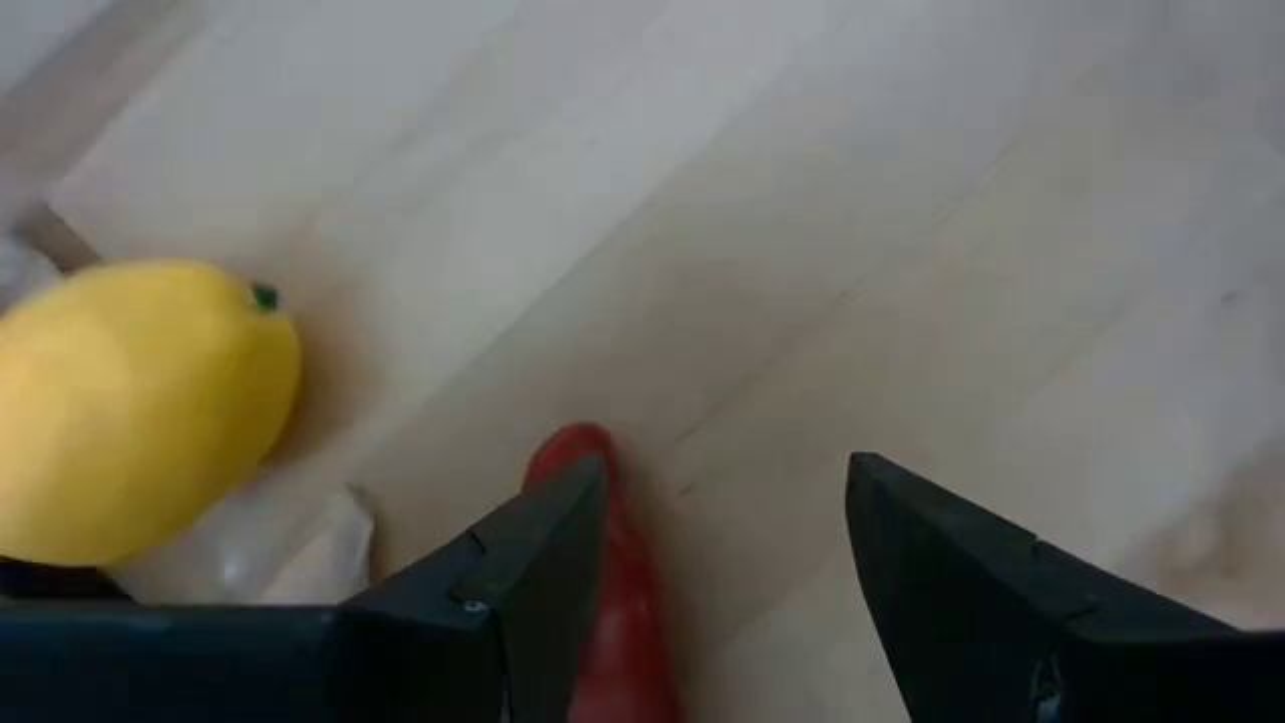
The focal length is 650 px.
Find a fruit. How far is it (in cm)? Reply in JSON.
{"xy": [149, 352], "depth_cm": 11.8}
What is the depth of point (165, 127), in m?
0.145
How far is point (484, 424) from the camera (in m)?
0.157
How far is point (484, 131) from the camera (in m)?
0.144
